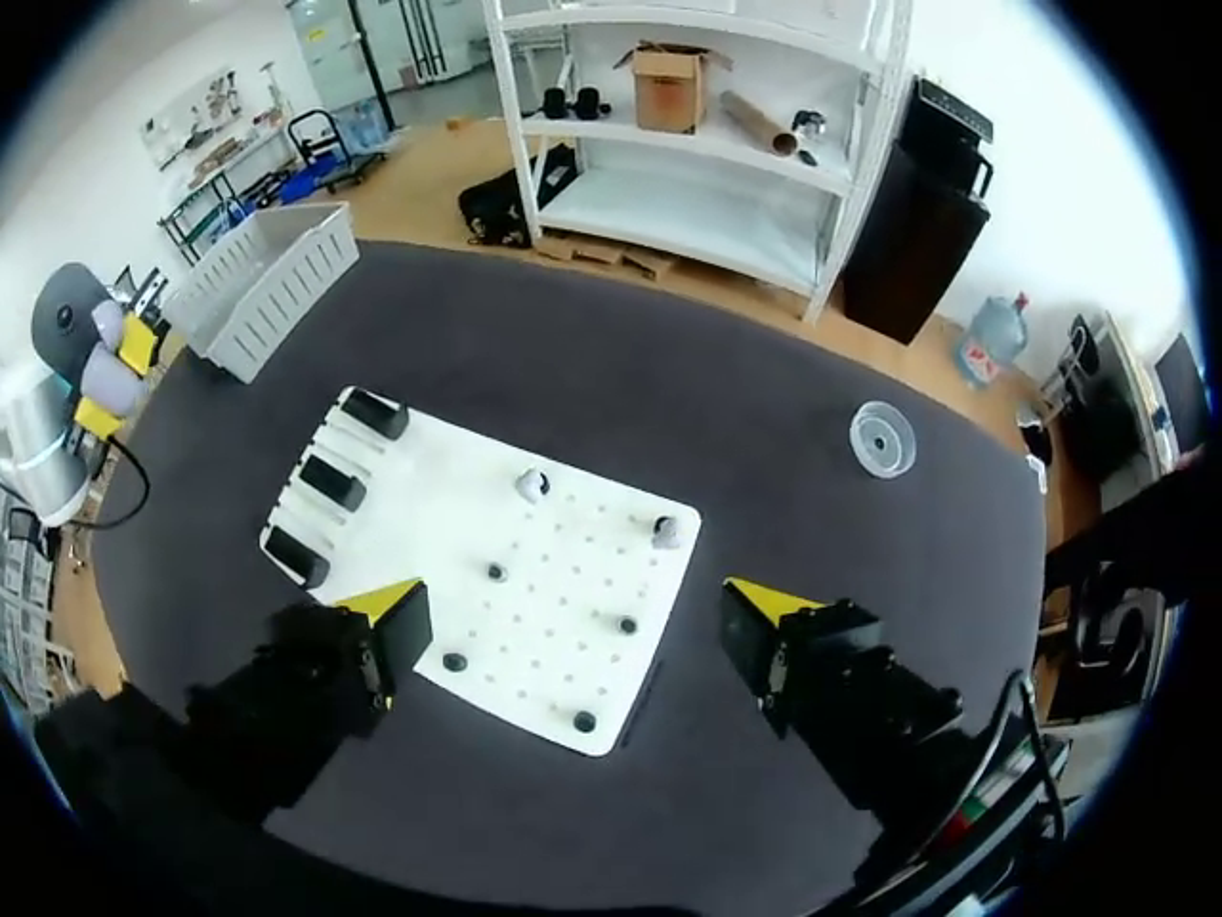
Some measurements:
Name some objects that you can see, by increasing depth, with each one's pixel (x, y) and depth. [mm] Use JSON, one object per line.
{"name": "gray plastic knob", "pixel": [533, 486], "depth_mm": 218}
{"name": "white pegboard", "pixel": [554, 587], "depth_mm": 223}
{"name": "gray plastic knob", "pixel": [665, 530], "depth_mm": 224}
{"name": "cardboard tube", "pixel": [753, 121], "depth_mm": 863}
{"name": "white metal shelf", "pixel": [716, 136], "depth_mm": 867}
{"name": "white metal shelf", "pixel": [695, 220], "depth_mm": 1326}
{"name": "black backpack", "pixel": [493, 211], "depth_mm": 1443}

